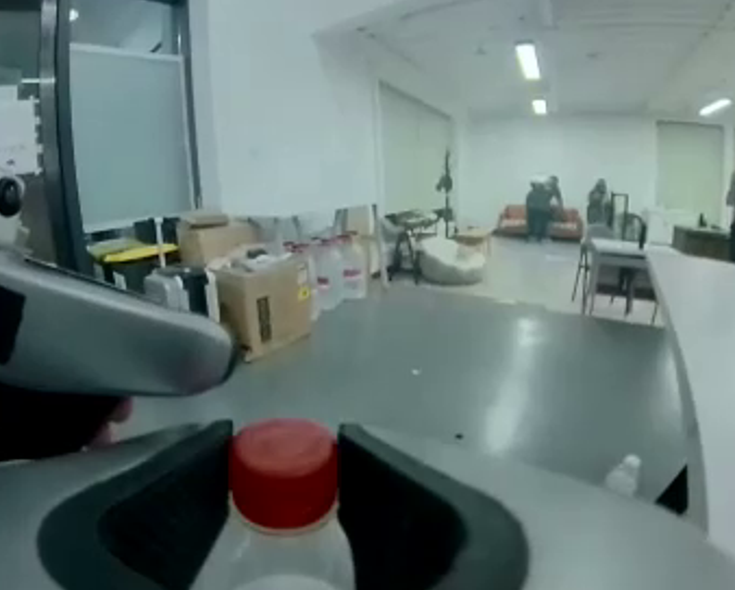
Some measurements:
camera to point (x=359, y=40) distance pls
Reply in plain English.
The distance between the lens and point (x=359, y=40) is 308.8 cm.
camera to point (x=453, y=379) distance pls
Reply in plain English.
The distance between the lens and point (x=453, y=379) is 157.3 cm.
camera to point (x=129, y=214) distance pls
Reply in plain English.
The distance between the lens and point (x=129, y=214) is 177.3 cm.
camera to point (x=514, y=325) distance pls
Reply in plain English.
The distance between the lens and point (x=514, y=325) is 217.4 cm.
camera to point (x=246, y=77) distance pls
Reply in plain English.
The distance between the lens and point (x=246, y=77) is 201.2 cm.
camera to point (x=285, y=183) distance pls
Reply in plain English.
The distance between the lens and point (x=285, y=183) is 259.8 cm.
